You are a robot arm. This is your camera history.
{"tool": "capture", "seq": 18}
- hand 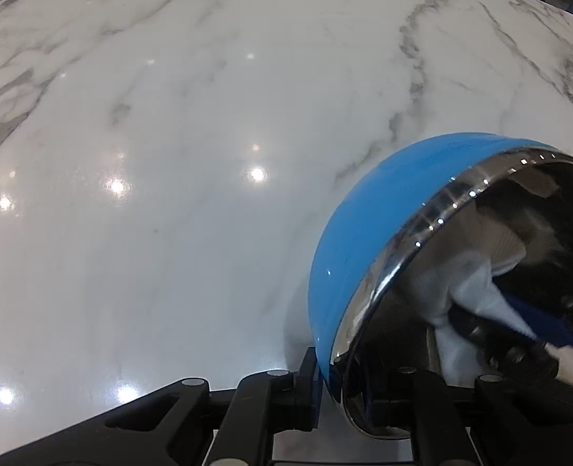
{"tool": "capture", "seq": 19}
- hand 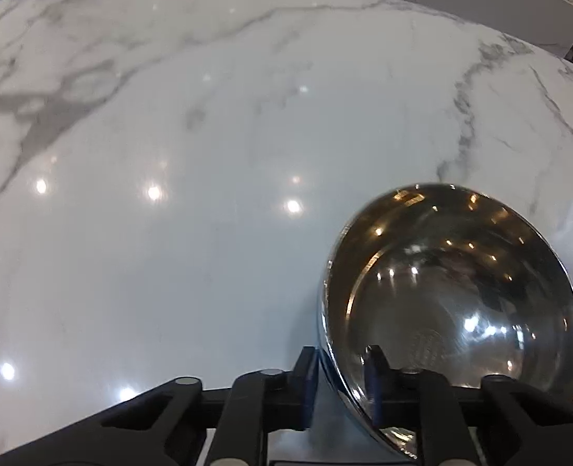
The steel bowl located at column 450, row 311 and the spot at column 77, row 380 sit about 19.2 centimetres from each other.
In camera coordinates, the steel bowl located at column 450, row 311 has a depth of 16.7 centimetres.
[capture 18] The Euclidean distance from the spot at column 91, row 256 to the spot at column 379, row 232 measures 15.9 centimetres.
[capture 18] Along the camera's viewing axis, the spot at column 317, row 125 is 24.1 centimetres out.
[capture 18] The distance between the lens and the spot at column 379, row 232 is 9.7 centimetres.
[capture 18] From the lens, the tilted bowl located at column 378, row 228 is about 9.8 centimetres away.
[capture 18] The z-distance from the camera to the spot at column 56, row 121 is 22.8 centimetres.
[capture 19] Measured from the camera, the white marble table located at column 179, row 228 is 22.3 centimetres away.
